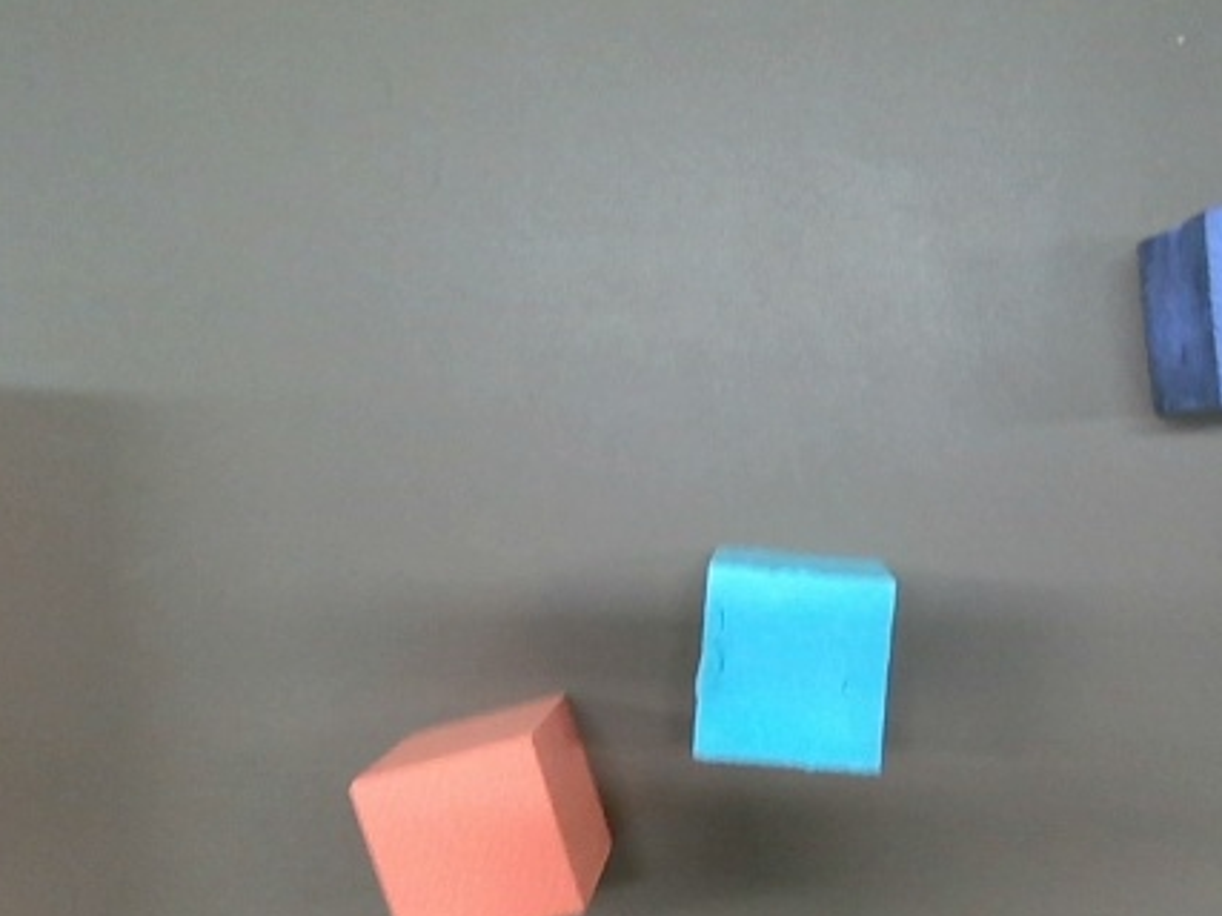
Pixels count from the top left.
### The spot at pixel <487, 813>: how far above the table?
around 59 millimeters

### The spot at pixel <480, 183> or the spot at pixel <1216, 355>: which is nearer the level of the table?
the spot at pixel <480, 183>

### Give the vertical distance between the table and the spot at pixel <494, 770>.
around 58 millimeters

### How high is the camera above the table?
around 391 millimeters

